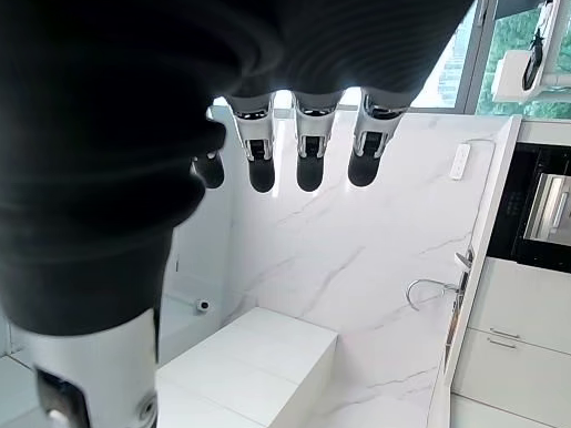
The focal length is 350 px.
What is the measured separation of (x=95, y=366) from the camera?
0.204 ft

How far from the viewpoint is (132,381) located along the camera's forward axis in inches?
2.72

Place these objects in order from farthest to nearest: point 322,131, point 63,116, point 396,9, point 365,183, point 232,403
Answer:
point 232,403
point 365,183
point 322,131
point 396,9
point 63,116

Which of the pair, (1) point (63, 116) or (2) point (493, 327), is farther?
(2) point (493, 327)

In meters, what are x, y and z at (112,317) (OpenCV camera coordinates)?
(-0.031, 0.019, 0.061)

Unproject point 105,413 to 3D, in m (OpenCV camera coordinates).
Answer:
(-0.036, 0.040, 0.067)

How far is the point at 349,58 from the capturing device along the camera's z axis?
0.08 metres

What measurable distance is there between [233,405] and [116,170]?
160.4cm

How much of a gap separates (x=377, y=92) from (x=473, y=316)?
2011 mm

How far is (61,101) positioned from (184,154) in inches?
0.80

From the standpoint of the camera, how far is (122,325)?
0.207 feet

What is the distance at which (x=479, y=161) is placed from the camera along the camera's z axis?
210.7 cm

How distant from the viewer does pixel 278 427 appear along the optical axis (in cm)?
142.8

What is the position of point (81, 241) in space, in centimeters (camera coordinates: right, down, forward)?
(-3.1, 0.4, 5.3)

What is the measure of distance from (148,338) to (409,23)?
0.08 meters

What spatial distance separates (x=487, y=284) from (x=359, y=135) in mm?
1913

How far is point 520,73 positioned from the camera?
5.624 feet

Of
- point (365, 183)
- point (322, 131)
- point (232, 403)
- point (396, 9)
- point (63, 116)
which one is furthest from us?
point (232, 403)

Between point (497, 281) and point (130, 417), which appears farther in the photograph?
point (497, 281)

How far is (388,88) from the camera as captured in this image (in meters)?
0.09

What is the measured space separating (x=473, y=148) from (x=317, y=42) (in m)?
2.34

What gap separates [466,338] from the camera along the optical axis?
181.0cm

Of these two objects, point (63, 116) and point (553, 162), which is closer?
point (63, 116)
